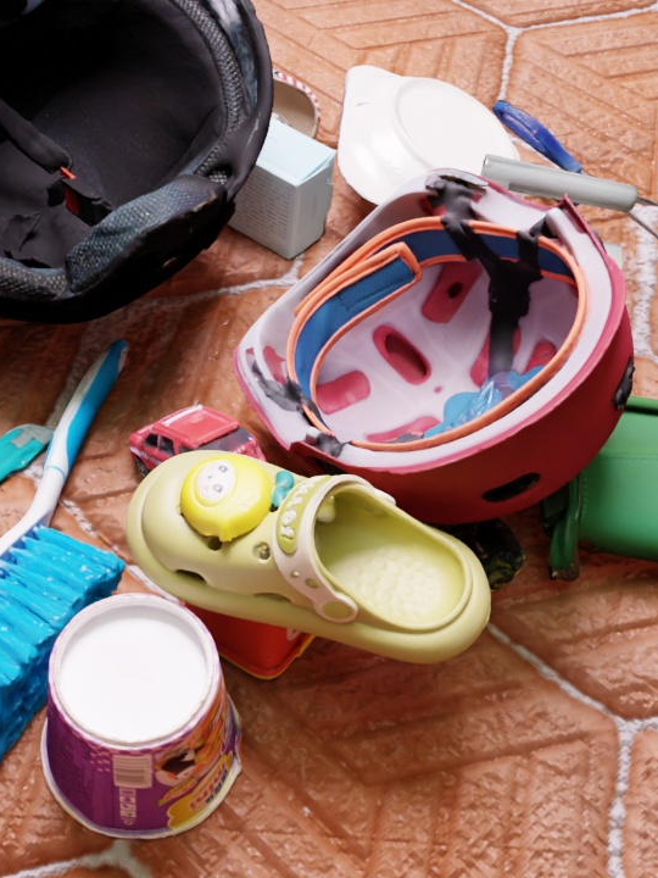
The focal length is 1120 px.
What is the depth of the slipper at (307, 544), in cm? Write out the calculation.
Edge pixels: (128, 507), (491, 599)
Physical size across the line of sight ≈ 18.8 cm
Apparent size = √((491 - 128)² + (599 - 507)²) = 374 px
Distance = focal length · physical size / apparent size = 1120 · 18.8 / 374 = 56.3 cm
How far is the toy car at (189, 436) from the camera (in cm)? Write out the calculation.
Edge pixels: (130, 452), (254, 436)
Physical size across the line of sight ≈ 7.6 cm
Apparent size = √((254 - 130)² + (452 - 436)²) = 125 px
Distance = focal length · physical size / apparent size = 1120 · 7.6 / 125 = 68.1 cm
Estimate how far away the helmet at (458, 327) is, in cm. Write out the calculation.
Edge pixels: (234, 352), (634, 352)
Physical size across the line of sight ≈ 23.5 cm
Apparent size = 634 - 234 = 400 px
Distance = focal length · physical size / apparent size = 1120 · 23.5 / 400 = 65.8 cm
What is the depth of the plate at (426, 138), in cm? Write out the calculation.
Edge pixels: (337, 154), (519, 154)
Physical size across the line of sight ≈ 13.8 cm
Apparent size = 519 - 337 = 182 px
Distance = focal length · physical size / apparent size = 1120 · 13.8 / 182 = 84.9 cm
